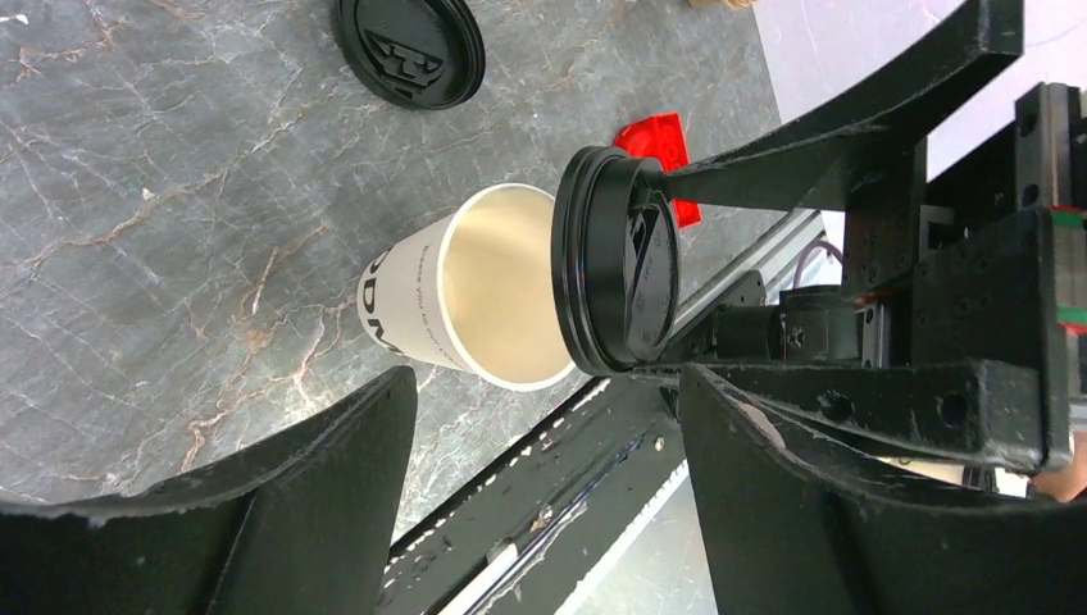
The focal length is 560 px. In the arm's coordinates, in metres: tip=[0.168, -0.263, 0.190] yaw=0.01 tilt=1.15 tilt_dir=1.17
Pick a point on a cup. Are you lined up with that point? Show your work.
Cup: pixel (424, 294)
Where the gripper would land if it went straight down: (311, 376)
Gap right in the image ≈ 0.011 m
Gap up in the image ≈ 0.033 m
Image right, in the arm's axes = (cos(yaw), sin(yaw)) = (cos(0.01), sin(0.01)) = (1.000, 0.010)
Image up, in the arm's axes = (-sin(yaw), cos(yaw)) = (-0.010, 1.000)
Move = gap right · image right + gap up · image up = 0.011 · (1.000, 0.010) + 0.033 · (-0.010, 1.000) = (0.011, 0.033) m
New position = tip + move = (0.168, -0.263) + (0.011, 0.033) = (0.179, -0.230) m
Length of the move = √(0.011² + 0.033²) = 0.035 m
Lined up (within 0.02 m)? 0.035 ≥ 0.02, so no
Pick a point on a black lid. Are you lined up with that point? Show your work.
Black lid: pixel (409, 39)
Where the gripper would land if it went straight down: (311, 376)
Gap right in the image ≈ 0.043 m
Gap up in the image ≈ 0.196 m
Image right, in the arm's axes = (cos(yaw), sin(yaw)) = (cos(0.01), sin(0.01)) = (1.000, 0.010)
Image up, in the arm's axes = (-sin(yaw), cos(yaw)) = (-0.010, 1.000)
Move = gap right · image right + gap up · image up = 0.043 · (1.000, 0.010) + 0.196 · (-0.010, 1.000) = (0.041, 0.196) m
New position = tip + move = (0.168, -0.263) + (0.041, 0.196) = (0.209, -0.067) m
Length of the move = √(0.041² + 0.196²) = 0.200 m
Lined up (within 0.02 m)? 0.200 ≥ 0.02, so no
